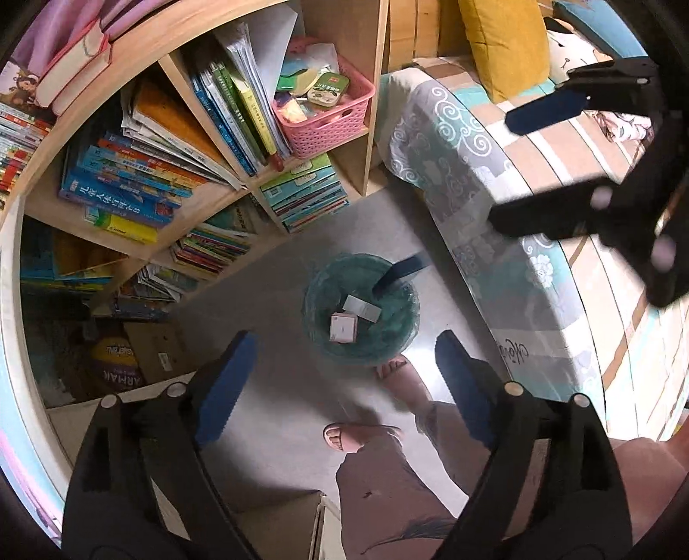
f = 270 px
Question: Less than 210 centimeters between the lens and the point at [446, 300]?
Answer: yes

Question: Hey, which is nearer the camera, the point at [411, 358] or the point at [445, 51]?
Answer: the point at [445, 51]

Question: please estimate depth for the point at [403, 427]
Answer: 75.6 centimeters

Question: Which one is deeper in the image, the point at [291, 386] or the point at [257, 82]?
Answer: the point at [291, 386]

